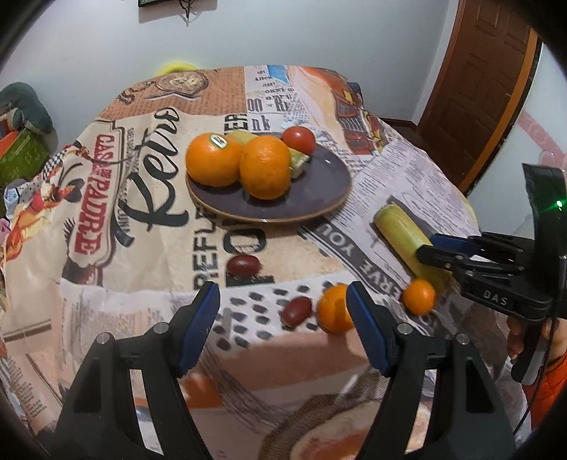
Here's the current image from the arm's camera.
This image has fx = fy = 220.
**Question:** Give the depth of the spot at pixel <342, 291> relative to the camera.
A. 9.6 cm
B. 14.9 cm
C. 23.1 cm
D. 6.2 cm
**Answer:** B

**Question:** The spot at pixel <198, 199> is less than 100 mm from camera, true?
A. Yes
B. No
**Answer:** B

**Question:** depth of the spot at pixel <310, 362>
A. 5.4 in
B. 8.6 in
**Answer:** A

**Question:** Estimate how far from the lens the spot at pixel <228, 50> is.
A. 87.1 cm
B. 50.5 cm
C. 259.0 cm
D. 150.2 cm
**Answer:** A

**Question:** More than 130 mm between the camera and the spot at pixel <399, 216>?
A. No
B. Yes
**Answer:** B

